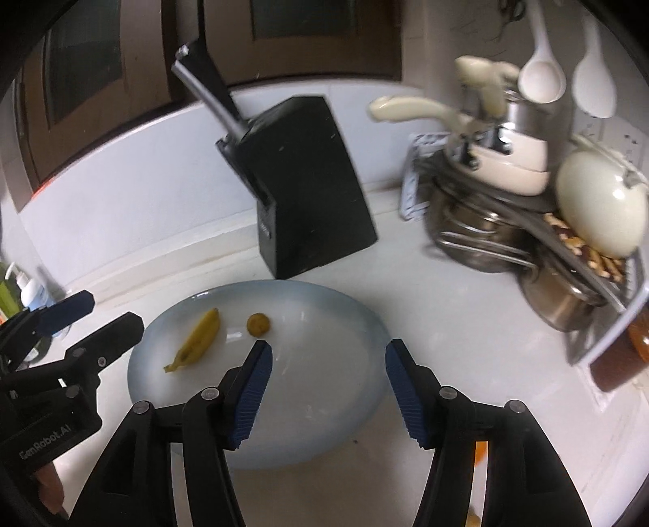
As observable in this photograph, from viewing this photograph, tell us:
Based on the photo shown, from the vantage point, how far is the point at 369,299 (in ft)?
1.037

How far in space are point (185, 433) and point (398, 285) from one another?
311mm

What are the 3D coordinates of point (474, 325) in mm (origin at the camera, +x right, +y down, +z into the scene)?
(185, 59, 275)

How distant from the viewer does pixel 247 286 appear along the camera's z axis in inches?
12.10

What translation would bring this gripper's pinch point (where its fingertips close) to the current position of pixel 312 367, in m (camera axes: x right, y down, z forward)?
(-0.018, 0.055, 0.118)

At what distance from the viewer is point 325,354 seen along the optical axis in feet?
0.844

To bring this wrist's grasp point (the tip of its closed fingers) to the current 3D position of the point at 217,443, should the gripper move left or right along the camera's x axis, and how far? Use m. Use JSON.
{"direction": "left", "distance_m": 0.033}

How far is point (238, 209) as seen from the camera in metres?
0.368

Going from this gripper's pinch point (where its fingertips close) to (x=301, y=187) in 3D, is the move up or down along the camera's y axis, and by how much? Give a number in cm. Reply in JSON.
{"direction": "up", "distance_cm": 13.8}

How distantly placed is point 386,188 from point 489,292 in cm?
26.8

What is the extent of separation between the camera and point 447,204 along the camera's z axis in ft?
1.064

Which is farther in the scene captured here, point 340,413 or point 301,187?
point 301,187

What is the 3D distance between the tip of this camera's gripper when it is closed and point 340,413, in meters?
0.117

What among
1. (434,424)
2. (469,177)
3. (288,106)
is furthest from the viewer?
(469,177)

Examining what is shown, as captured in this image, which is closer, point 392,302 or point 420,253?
point 392,302

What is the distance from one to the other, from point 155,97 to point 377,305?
1.378 feet

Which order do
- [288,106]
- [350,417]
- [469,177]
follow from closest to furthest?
[350,417] → [288,106] → [469,177]

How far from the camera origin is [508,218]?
0.855 ft

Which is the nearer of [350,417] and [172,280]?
[350,417]

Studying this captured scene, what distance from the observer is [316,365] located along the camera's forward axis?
0.249 metres

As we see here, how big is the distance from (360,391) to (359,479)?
87 millimetres

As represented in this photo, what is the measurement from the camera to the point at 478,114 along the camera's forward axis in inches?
9.13

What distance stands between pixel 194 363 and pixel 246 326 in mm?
80

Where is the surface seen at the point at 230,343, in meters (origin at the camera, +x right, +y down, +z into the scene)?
(-0.114, 0.076, 0.269)

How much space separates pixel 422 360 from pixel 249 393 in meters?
0.218

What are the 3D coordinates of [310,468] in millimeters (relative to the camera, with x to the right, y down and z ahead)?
(-16, 168, 175)

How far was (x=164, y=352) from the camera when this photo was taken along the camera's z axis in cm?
25.4
